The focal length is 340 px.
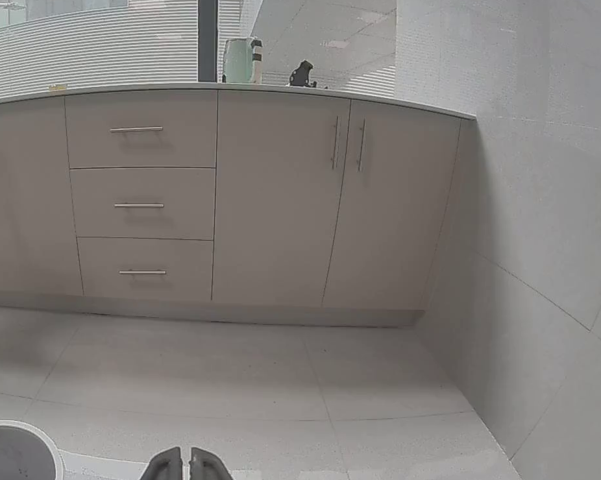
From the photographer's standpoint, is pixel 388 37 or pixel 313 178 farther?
pixel 388 37

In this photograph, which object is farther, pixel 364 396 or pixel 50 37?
pixel 50 37

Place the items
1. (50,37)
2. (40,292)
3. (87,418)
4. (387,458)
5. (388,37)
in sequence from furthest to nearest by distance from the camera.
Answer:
1. (388,37)
2. (50,37)
3. (40,292)
4. (387,458)
5. (87,418)

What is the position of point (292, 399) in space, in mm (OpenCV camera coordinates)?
(-4, 430, 873)

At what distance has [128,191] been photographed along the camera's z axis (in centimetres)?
89.8

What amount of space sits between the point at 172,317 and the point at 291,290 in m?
0.436

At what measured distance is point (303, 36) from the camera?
138.8cm

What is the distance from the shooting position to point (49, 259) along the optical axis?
89.4 cm

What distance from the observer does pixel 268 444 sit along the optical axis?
2.327 feet

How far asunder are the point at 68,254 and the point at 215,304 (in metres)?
0.530

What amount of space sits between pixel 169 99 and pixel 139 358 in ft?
2.535

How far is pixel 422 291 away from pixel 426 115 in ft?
1.924

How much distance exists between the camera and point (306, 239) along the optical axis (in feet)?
3.513

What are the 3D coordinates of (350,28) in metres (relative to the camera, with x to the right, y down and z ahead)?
(0.271, -0.928, 1.435)

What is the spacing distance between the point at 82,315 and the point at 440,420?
4.056 feet

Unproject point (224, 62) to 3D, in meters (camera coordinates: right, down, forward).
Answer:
(-0.245, -0.674, 1.185)

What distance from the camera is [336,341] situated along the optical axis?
118.9 cm

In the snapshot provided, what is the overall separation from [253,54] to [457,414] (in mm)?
1321

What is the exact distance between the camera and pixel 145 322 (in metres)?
1.079

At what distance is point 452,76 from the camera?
3.763ft

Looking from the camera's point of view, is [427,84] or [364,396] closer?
[364,396]

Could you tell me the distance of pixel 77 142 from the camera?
81.3 cm

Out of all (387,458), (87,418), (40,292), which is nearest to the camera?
(87,418)
